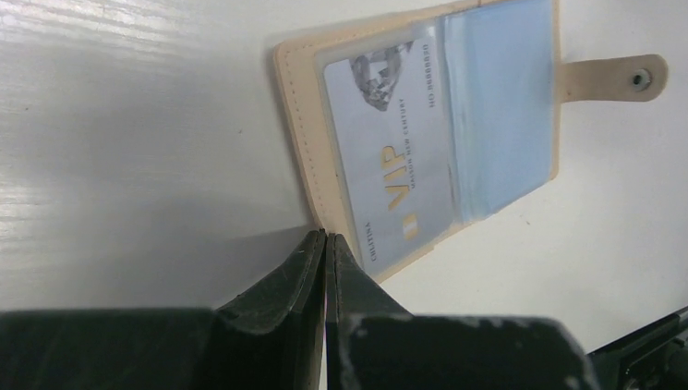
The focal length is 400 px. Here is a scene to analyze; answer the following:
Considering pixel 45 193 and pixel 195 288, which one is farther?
pixel 195 288

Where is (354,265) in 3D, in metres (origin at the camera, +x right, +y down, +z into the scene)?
(0.003, 0.019, 0.107)

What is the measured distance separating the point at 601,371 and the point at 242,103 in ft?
1.28

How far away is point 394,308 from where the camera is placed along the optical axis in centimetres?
7.9

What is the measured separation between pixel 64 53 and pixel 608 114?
11.46 inches

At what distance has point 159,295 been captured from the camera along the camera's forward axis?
0.13 metres

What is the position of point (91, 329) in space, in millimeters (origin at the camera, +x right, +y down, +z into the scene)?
(-21, 11, 33)

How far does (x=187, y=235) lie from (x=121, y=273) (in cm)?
2.3

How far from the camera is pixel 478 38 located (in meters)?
0.18

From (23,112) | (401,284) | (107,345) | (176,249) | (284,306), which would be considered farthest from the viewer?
(401,284)

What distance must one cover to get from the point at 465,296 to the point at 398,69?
0.13 metres

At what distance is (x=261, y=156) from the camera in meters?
0.14

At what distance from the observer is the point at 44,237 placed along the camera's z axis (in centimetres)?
11.2

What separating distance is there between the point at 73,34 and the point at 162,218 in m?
0.06

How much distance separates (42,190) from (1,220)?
0.01 metres

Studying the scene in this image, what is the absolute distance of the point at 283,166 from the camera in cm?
14.6

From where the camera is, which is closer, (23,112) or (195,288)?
(23,112)

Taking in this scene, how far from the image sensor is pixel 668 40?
0.913 ft

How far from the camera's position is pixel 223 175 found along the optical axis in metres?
0.14

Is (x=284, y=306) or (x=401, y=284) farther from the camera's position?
(x=401, y=284)

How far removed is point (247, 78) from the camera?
0.432 ft

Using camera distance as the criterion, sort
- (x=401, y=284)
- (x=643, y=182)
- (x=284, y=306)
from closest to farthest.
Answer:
(x=284, y=306) < (x=401, y=284) < (x=643, y=182)

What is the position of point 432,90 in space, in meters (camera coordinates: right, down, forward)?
(0.038, -0.045, 0.171)
